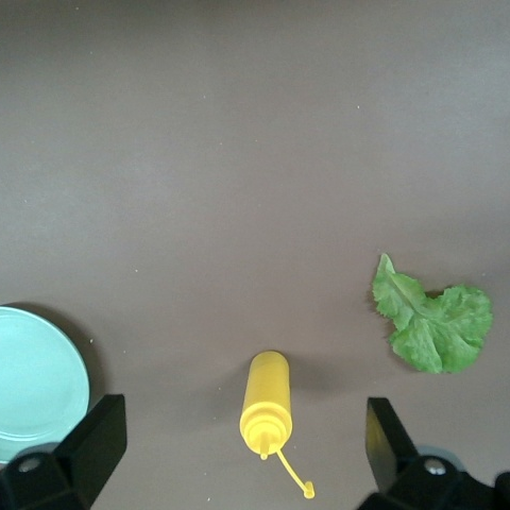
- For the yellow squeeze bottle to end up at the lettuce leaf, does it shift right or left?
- right
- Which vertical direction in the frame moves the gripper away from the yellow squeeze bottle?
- up
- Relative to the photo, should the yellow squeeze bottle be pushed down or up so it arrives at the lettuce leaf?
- up
